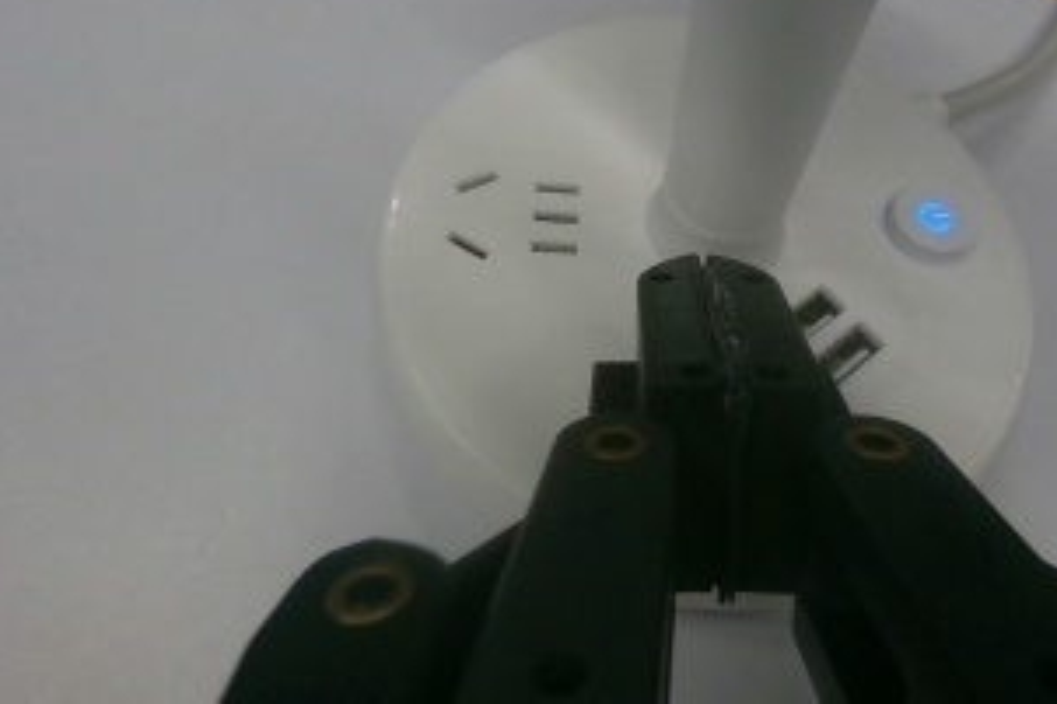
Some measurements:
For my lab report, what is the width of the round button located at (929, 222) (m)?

I'd say 0.016 metres.

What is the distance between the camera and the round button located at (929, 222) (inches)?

Looks like 5.4 inches.

